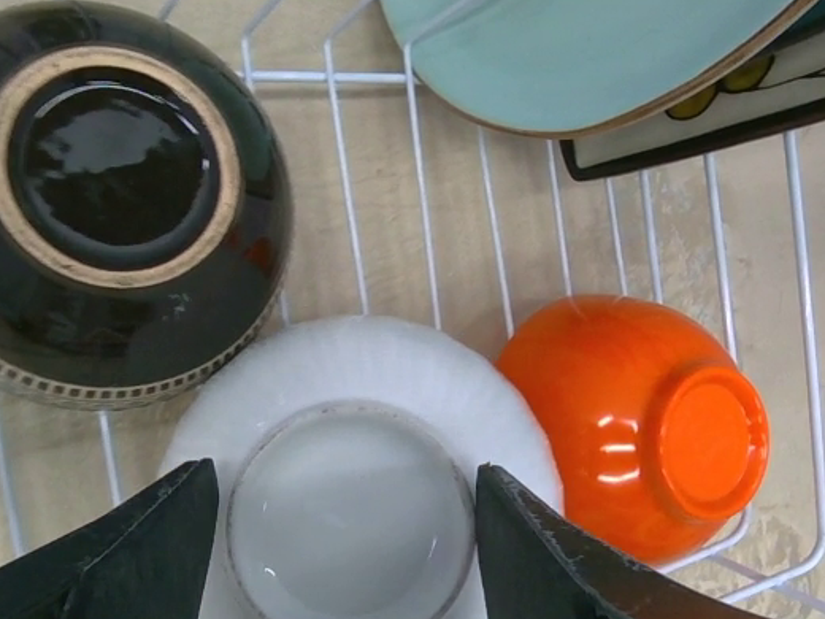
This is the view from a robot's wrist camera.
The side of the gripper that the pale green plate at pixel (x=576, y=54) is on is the right.
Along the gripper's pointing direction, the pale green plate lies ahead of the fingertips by 121 millimeters.
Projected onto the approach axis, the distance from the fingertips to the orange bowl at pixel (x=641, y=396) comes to 61 millimeters.
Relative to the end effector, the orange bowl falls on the right.
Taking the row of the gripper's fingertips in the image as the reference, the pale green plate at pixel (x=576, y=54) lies above it.
